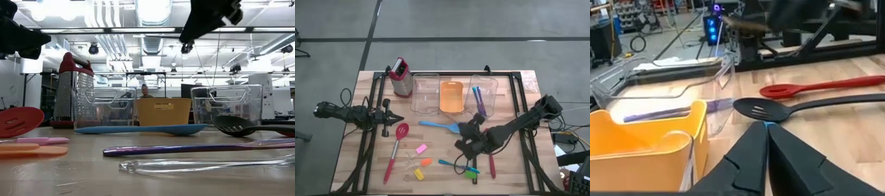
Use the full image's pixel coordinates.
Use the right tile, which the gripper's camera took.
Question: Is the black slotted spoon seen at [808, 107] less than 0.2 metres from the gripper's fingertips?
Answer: no

